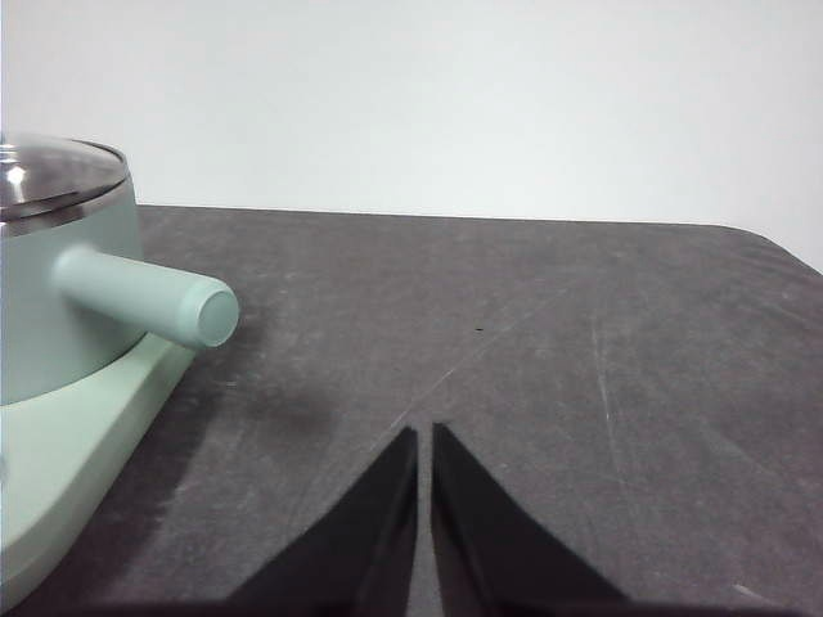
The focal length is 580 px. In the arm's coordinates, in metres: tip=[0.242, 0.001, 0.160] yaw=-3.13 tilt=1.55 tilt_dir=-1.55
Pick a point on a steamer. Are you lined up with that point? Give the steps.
Steamer: pixel (52, 302)
Where the gripper would land if lowered straight down: below the image
Gap right in the image ≈ -0.170 m
Gap up in the image ≈ 0.143 m
Image right, in the arm's axes = (cos(yaw), sin(yaw)) = (cos(-3.13), sin(-3.13)) = (-1.000, -0.012)
Image up, in the arm's axes = (-sin(yaw), cos(yaw)) = (0.012, -1.000)
Move = gap right × image right + gap up × image up = -0.170 × (-1.000, -0.012) + 0.143 × (0.012, -1.000) = (0.172, -0.141) m
Target = tip + move = (0.242, 0.001) + (0.172, -0.141) = (0.414, -0.140) m
Length of the move = √(0.172² + (-0.141)²) = 0.222 m
Lined up (within 0.02 m)? 0.222 ≥ 0.02, so no
